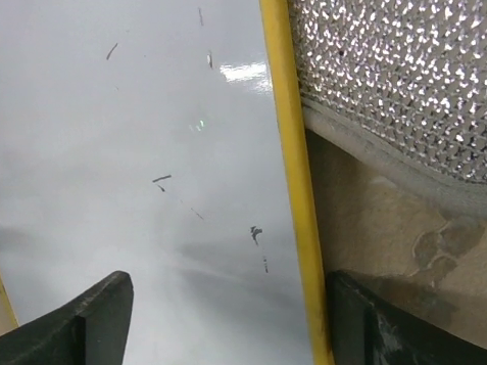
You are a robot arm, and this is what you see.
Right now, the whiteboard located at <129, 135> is 3.0 inches from the gripper tips.
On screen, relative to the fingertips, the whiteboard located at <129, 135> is higher.
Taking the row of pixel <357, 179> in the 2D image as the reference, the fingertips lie below it.
